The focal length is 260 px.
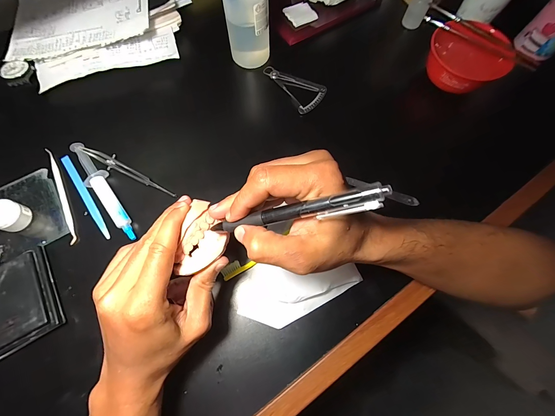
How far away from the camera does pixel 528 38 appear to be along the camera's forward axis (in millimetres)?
414

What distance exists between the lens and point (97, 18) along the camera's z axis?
392mm

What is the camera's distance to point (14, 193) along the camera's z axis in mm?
331

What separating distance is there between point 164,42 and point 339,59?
14.86 inches

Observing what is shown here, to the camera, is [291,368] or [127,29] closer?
[127,29]

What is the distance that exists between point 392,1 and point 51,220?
678 millimetres

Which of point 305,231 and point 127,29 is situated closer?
point 305,231

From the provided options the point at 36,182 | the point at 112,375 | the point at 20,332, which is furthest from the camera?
the point at 36,182

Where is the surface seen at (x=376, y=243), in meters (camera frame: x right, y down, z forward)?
(0.082, 0.030, 0.214)

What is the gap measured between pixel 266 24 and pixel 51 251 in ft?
1.314

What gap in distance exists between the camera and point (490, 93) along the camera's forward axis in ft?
1.479

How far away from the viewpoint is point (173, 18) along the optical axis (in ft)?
1.371

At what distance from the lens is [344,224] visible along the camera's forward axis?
0.185 metres

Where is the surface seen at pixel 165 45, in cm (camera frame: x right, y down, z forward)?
(-17.5, -25.4, 40.6)

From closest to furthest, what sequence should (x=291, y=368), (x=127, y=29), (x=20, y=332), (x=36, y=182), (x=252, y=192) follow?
1. (x=252, y=192)
2. (x=20, y=332)
3. (x=36, y=182)
4. (x=127, y=29)
5. (x=291, y=368)

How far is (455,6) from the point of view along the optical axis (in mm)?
449

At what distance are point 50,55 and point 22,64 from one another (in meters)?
0.038

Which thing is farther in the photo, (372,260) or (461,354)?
(461,354)

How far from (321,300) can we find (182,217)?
181 mm

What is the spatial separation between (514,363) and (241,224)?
1.222 feet

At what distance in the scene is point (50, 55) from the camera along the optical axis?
1.237 ft

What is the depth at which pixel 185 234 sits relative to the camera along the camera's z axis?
0.702 feet

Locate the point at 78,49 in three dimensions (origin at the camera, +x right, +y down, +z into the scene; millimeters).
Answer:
(-292, -233, 380)
